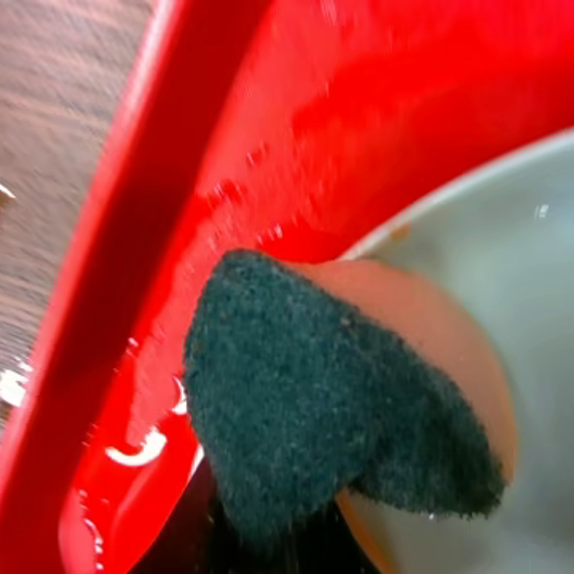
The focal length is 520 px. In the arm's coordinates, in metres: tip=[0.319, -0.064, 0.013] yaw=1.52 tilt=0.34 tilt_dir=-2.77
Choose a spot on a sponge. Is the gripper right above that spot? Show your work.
Sponge: at (327, 413)
Going straight down, the gripper lands at: (268, 427)
Error right in the image ≈ 0.013 m
Error up in the image ≈ 0.023 m
Image right, in the arm's axes = (cos(yaw), sin(yaw)) = (cos(1.52), sin(1.52)) = (0.051, 0.999)
Image up, in the arm's axes = (-sin(yaw), cos(yaw)) = (-0.999, 0.051)
Move = error right * image right + error up * image up = 0.013 * (0.051, 0.999) + 0.023 * (-0.999, 0.051) = (-0.022, 0.014) m
New position = tip + move = (0.319, -0.064) + (-0.022, 0.014) = (0.297, -0.050) m
Distance to move = sqrt((-0.022)^2 + 0.014^2) = 0.026 m
Lined up (within 0.02 m)? 0.026 >= 0.02, so no
